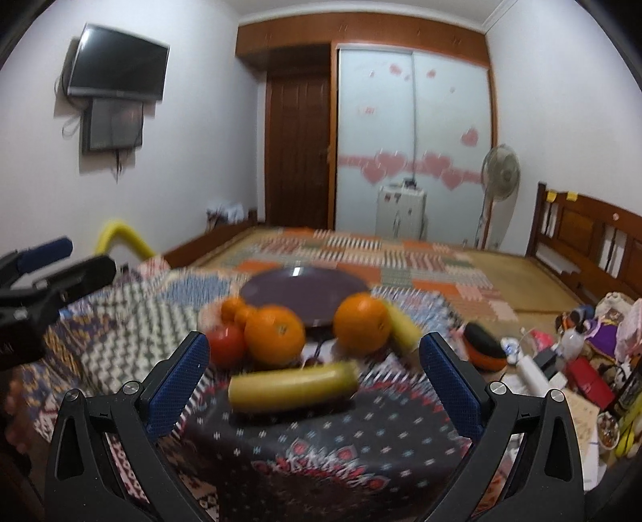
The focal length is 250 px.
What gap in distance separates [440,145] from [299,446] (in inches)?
91.20

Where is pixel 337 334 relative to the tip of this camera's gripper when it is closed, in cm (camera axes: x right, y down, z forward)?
(2.5, 3.6, 12.9)

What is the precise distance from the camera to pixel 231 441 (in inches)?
6.09

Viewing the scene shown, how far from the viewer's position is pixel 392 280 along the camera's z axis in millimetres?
886

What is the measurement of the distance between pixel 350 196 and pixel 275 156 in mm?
1190

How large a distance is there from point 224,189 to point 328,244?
1.473 m

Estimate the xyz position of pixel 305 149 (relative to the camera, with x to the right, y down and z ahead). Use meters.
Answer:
(-0.088, -1.341, 2.619)

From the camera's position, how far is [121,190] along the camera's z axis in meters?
1.059

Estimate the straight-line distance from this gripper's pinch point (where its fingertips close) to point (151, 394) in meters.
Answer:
0.088

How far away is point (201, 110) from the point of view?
160.7cm

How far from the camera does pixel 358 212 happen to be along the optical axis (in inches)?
86.67

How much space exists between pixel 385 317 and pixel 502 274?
1087mm

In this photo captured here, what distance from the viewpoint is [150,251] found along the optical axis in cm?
133.3

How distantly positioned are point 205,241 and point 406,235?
4.641 ft

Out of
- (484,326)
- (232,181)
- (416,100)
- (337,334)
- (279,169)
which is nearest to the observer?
(337,334)

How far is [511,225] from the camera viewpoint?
1501mm

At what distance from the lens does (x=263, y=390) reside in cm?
17.8

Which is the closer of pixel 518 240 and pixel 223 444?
pixel 223 444

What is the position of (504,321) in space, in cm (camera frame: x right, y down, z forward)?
(61.2, 17.5, 60.7)

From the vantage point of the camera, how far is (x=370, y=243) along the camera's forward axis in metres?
1.286

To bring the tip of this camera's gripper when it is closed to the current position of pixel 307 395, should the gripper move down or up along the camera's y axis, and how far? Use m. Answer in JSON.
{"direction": "down", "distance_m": 0.068}

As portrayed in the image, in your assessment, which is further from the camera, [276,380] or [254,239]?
[254,239]

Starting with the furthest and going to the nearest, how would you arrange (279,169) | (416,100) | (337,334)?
(279,169)
(416,100)
(337,334)

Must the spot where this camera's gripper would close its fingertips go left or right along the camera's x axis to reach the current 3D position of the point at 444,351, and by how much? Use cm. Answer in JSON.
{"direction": "right", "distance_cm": 5.3}

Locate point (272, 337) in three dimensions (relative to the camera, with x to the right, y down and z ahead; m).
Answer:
(-0.039, 0.067, 0.227)

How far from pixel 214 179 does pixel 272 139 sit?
1055 mm
